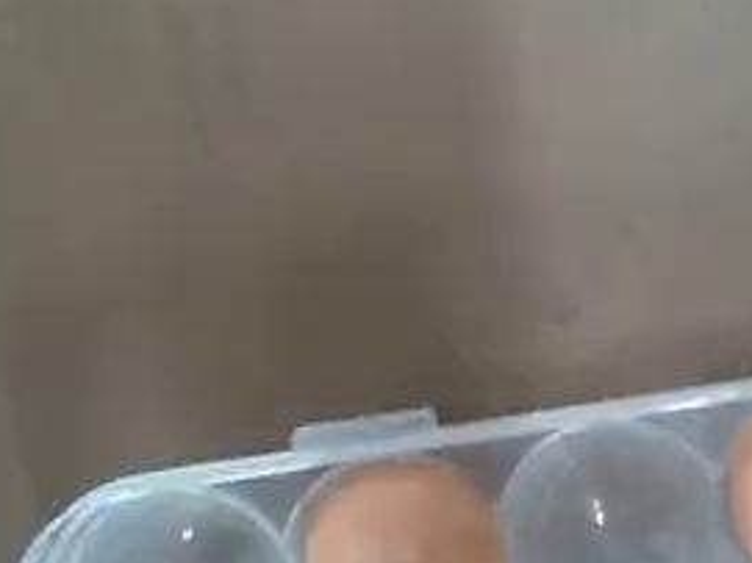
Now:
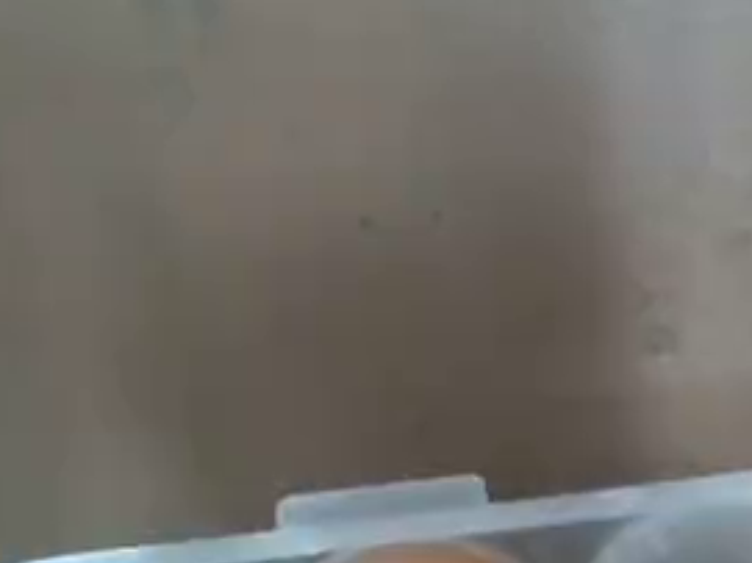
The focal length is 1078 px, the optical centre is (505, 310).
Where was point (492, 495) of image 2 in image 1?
[441, 421]
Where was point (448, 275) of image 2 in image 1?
[410, 268]
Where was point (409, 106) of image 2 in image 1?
[378, 145]
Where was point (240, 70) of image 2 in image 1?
[254, 121]
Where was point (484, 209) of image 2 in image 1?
[435, 219]
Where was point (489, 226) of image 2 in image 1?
[439, 231]
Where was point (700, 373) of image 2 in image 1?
[596, 334]
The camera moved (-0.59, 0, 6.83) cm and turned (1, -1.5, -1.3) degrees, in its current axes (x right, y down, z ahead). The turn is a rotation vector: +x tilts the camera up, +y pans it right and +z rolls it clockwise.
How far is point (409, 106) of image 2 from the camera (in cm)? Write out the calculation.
In image 1: (378, 145)
Lens distortion: small
Corrected for the turn = (378, 145) rotated by (-1, 1.5, 1.3) degrees = (410, 162)
Disparity in y = 162 - 106 = 56 px
Pixels from centre = 162 - 310 = -148 px
Depth = (focal length * move down - pixels from centre * move ahead) / disparity = (1078 * 0 - (-148) * 6.83) / 56 = (0 - (-1010.84)) / 56 = 1010.84 / 56 = 18.1 cm
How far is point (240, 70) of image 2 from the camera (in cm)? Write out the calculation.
In image 1: (254, 121)
Lens distortion: small
Corrected for the turn = (254, 121) rotated by (-1, 1.5, 1.3) degrees = (288, 136)
Disparity in y = 136 - 70 = 66 px
Pixels from centre = 136 - 310 = -174 px
Depth = (focal length * move down - pixels from centre * move ahead) / disparity = (1078 * 0 - (-174) * 6.83) / 66 = (0 - (-1188.42)) / 66 = 1188.42 / 66 = 18.0 cm
